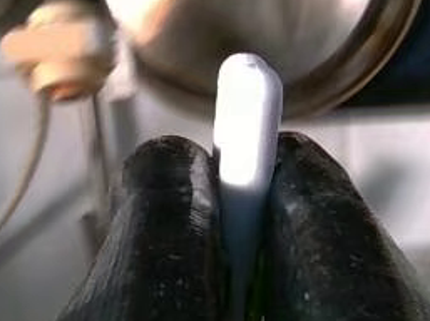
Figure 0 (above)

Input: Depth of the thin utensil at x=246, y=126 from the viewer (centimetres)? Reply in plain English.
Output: From the look of it, the thin utensil at x=246, y=126 is 8.3 centimeters from the camera.
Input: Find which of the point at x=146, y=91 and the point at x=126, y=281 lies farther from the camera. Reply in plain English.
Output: Given the point at x=146, y=91 and the point at x=126, y=281, the farther one from the lens is the point at x=146, y=91.
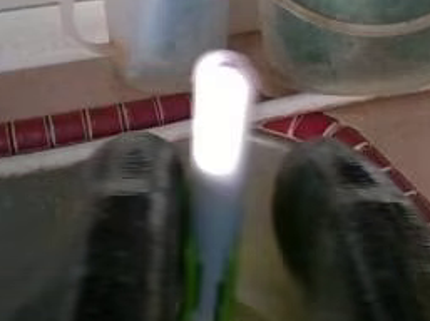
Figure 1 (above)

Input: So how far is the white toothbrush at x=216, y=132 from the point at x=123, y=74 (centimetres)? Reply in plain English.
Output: Taking depth into account, the white toothbrush at x=216, y=132 and the point at x=123, y=74 are 28.5 centimeters apart.
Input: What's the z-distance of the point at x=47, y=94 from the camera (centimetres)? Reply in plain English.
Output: The depth of the point at x=47, y=94 is 36.8 centimeters.
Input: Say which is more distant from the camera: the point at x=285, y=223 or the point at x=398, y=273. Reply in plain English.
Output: From the camera's viewpoint, the farther of the point at x=285, y=223 and the point at x=398, y=273 is the point at x=285, y=223.
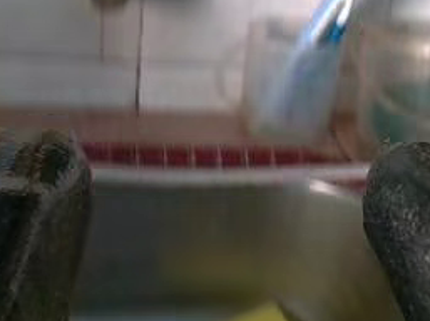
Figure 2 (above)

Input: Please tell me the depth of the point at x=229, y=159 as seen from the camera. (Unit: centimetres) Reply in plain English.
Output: The estimated depth of the point at x=229, y=159 from the camera is 47.4 centimeters.
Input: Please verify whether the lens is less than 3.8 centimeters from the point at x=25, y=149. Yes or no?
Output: No.
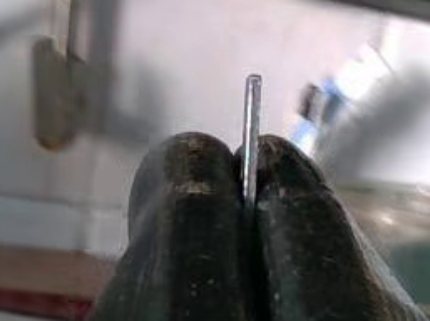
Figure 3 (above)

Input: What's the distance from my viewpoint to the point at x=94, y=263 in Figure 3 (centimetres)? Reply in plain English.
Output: The point at x=94, y=263 in Figure 3 sits 47.9 centimeters from the camera.
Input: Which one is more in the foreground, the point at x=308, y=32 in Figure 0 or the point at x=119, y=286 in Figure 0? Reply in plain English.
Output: Between the point at x=308, y=32 in Figure 0 and the point at x=119, y=286 in Figure 0, the one more in the foreground is the point at x=119, y=286 in Figure 0.
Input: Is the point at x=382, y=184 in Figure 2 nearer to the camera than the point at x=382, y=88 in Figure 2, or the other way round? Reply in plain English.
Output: When the point at x=382, y=88 in Figure 2 and the point at x=382, y=184 in Figure 2 are compared by distance to the camera, the closer is the point at x=382, y=184 in Figure 2.
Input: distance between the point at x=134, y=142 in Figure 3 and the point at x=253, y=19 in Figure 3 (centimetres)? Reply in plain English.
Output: Measured point to point, the point at x=134, y=142 in Figure 3 and the point at x=253, y=19 in Figure 3 are 11.9 centimeters apart.
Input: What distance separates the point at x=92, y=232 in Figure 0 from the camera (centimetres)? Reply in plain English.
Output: In camera coordinates, the point at x=92, y=232 in Figure 0 has a depth of 52.7 centimeters.
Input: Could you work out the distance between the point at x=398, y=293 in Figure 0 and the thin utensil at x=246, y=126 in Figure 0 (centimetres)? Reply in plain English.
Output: A string stretched from the point at x=398, y=293 in Figure 0 to the thin utensil at x=246, y=126 in Figure 0 would measure 2.7 centimeters.
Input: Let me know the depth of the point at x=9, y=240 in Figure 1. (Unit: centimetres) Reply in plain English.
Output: The distance between the camera and the point at x=9, y=240 in Figure 1 comes out to 34.5 centimeters.
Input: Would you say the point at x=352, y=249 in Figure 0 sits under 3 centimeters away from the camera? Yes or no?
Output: No.
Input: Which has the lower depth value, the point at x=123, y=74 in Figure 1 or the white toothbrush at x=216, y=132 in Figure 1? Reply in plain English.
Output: For the point at x=123, y=74 in Figure 1 versus the white toothbrush at x=216, y=132 in Figure 1, closer to the camera is the white toothbrush at x=216, y=132 in Figure 1.
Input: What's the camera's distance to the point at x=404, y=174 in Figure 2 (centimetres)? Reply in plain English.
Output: Relative to the camera, the point at x=404, y=174 in Figure 2 sits at a depth of 9.6 centimeters.
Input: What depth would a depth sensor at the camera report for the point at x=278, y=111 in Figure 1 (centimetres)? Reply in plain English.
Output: Measured from the camera, the point at x=278, y=111 in Figure 1 is 33.9 centimeters away.
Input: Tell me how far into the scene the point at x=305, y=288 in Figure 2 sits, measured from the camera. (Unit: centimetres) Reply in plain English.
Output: The image puts the point at x=305, y=288 in Figure 2 at a depth of 50.0 centimeters.
